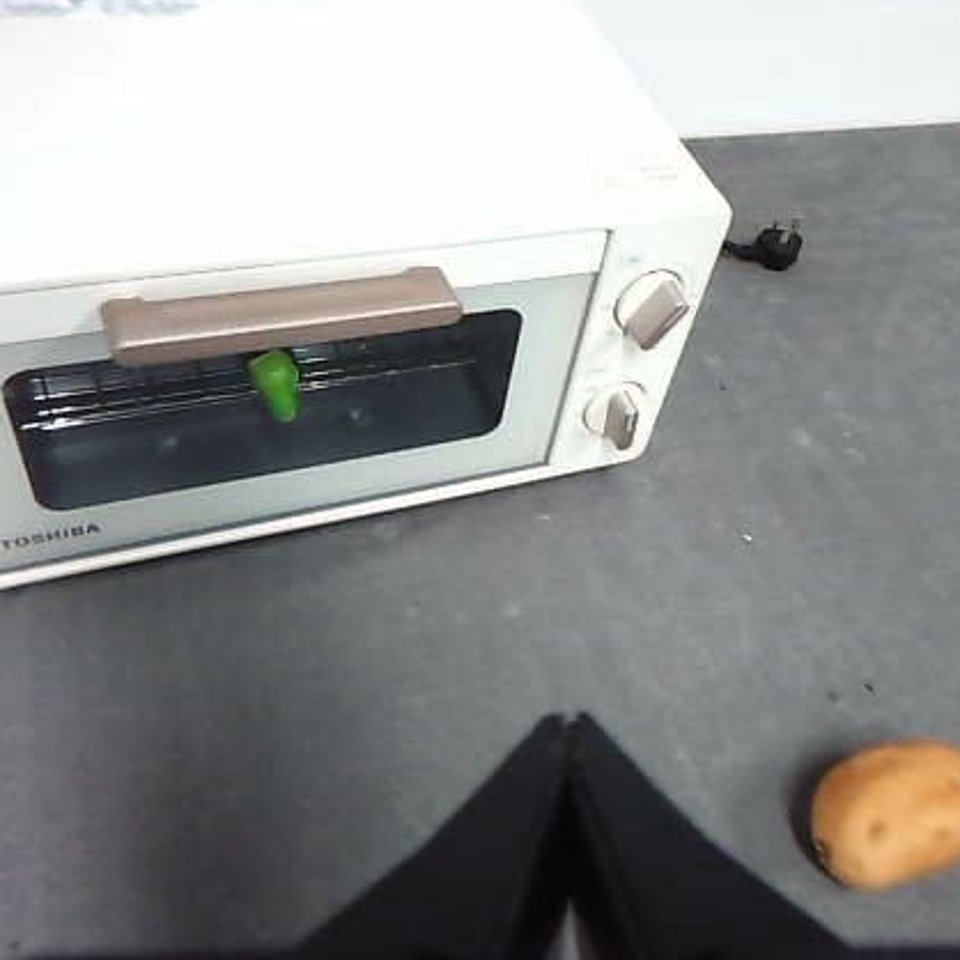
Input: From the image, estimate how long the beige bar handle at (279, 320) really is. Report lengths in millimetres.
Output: 132 millimetres
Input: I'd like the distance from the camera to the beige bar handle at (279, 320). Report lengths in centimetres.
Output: 39.9 centimetres
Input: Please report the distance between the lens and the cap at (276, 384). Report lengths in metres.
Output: 0.475 metres
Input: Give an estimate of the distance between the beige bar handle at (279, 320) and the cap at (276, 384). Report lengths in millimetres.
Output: 80 millimetres
